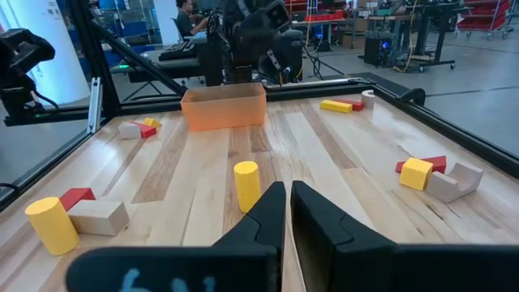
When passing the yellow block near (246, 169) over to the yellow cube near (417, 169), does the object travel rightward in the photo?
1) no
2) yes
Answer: 2) yes
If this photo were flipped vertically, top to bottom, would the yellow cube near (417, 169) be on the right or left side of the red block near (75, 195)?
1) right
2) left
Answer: 1) right
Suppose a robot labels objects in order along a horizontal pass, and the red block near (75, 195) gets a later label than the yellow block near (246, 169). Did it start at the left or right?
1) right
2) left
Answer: 1) right
